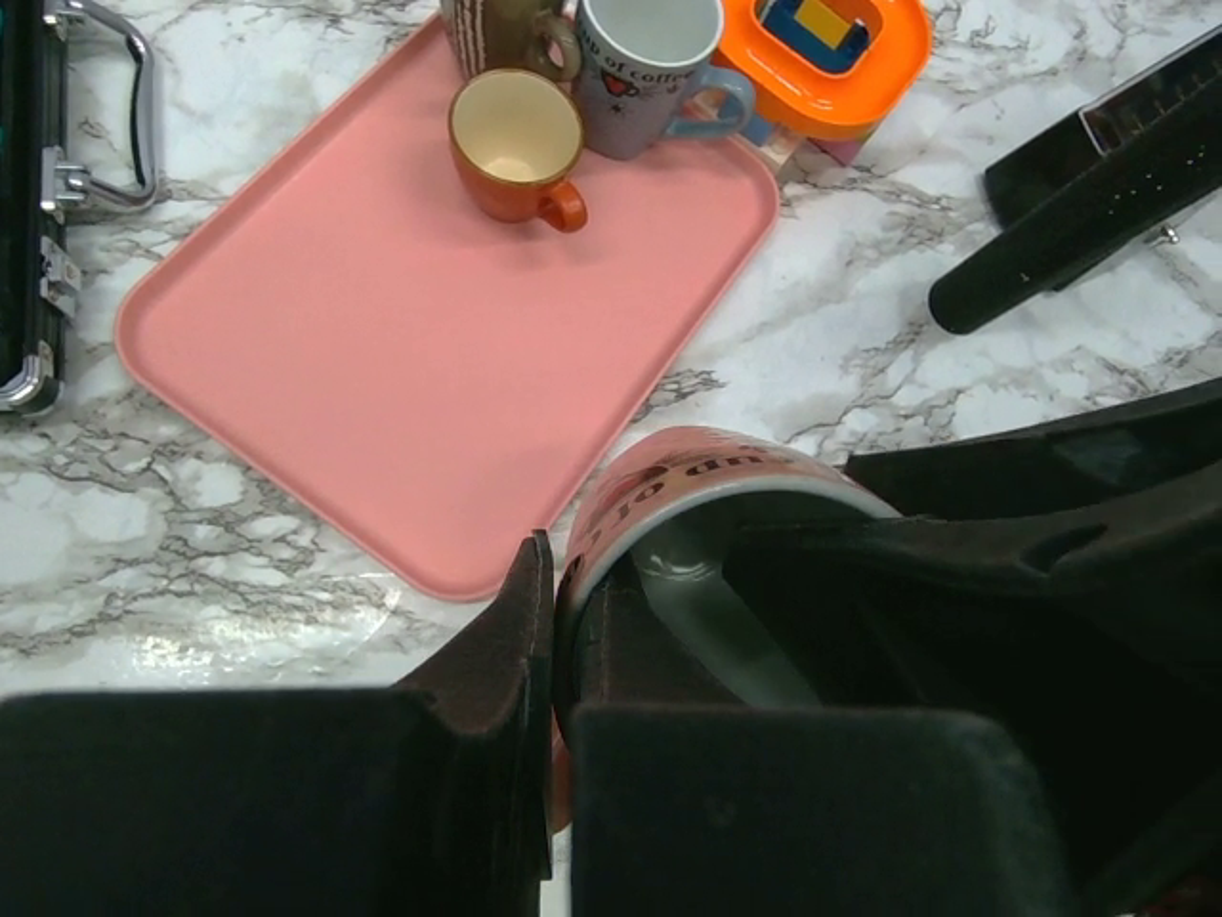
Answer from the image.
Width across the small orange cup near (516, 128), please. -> 6.1 centimeters
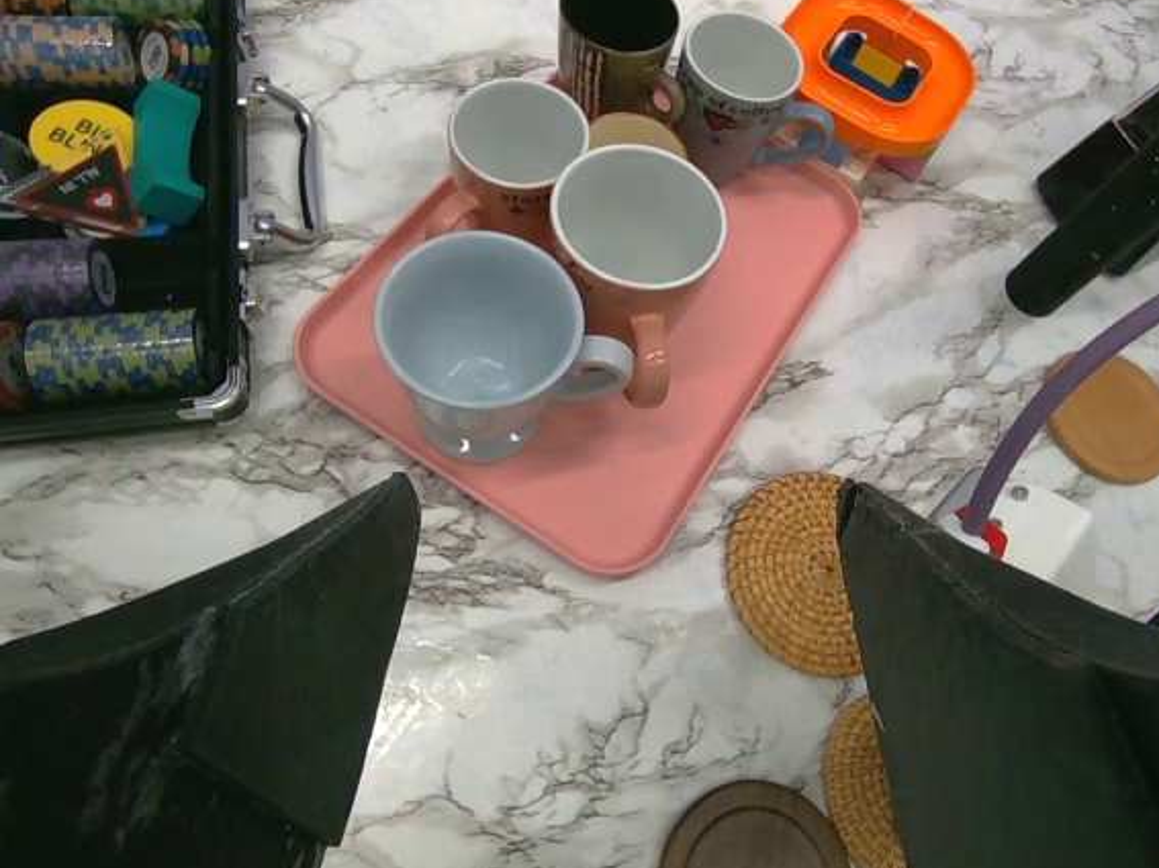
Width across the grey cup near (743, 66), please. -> 7.9 centimeters
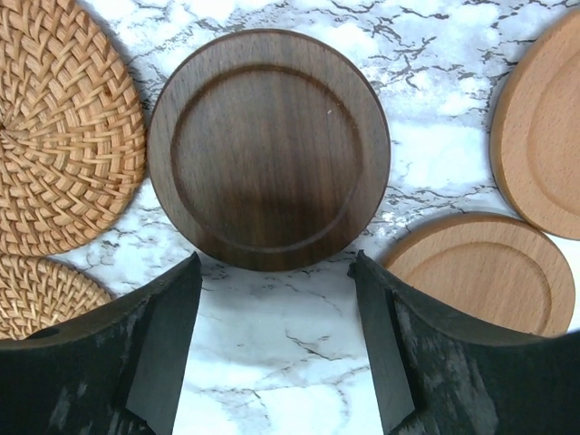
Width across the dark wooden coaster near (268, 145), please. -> 8.7 centimeters
